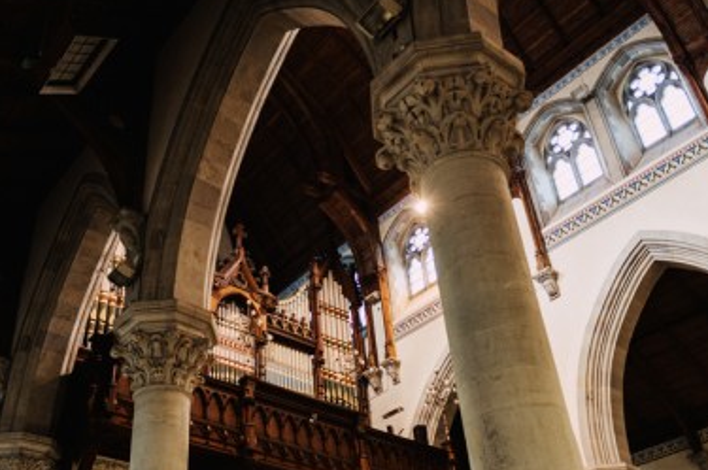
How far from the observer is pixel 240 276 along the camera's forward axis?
43.7 feet

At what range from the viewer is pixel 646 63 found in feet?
44.7

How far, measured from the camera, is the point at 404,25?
5446 mm

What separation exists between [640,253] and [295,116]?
23.7ft

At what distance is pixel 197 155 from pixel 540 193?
7.63 metres

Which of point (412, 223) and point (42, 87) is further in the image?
point (412, 223)

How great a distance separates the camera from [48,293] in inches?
412

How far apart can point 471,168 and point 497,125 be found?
0.41 meters

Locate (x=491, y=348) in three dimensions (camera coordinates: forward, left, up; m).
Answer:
(4.08, -0.72, -0.60)

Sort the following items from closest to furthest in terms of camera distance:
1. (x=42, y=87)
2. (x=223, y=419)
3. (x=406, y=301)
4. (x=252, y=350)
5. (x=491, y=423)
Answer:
(x=491, y=423) < (x=42, y=87) < (x=223, y=419) < (x=252, y=350) < (x=406, y=301)

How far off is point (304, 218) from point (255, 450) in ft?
26.4

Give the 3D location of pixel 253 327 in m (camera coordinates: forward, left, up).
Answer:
(12.70, 1.68, -1.55)

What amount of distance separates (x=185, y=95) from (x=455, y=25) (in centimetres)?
413

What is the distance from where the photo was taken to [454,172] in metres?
4.70

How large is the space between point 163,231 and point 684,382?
38.3 feet

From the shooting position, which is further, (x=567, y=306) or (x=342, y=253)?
(x=342, y=253)

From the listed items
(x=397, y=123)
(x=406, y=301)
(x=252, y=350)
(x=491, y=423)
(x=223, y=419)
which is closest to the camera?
(x=491, y=423)

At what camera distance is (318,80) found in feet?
51.1

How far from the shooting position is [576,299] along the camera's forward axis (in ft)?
41.6

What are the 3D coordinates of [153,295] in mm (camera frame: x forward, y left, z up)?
(7654, 2047, -614)

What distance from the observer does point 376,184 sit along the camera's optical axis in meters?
16.9

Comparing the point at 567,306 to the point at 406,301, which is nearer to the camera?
the point at 567,306

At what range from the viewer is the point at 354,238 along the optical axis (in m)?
16.5
